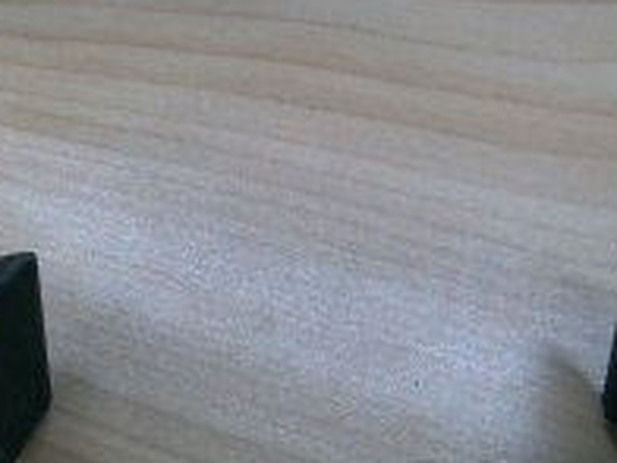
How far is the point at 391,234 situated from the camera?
3.85 inches

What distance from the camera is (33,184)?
0.098 m

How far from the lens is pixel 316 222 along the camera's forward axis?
9.8 cm

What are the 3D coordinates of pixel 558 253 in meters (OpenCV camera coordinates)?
(0.035, 0.003, 0.098)

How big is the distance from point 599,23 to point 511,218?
0.045 m

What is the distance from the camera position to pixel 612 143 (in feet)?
0.356

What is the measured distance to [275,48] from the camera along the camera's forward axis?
4.47 inches

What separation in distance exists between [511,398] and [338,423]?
0.022m

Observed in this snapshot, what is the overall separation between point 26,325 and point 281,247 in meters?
0.037

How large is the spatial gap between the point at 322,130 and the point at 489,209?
27 mm

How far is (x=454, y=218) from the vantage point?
0.100 meters

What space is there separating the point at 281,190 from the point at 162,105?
24mm

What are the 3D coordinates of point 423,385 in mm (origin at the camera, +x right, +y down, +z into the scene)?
(14, 20, 87)

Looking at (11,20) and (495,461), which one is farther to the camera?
(11,20)

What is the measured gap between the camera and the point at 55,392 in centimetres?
8.4

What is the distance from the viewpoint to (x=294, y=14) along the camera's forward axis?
0.118 metres

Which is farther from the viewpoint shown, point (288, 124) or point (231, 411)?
point (288, 124)

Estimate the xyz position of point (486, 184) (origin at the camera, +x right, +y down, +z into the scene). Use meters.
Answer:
(0.026, -0.007, 0.103)

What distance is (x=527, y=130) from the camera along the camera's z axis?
0.109 meters

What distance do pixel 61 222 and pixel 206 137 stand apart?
2.5 cm

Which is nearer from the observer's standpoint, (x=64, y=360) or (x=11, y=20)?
(x=64, y=360)
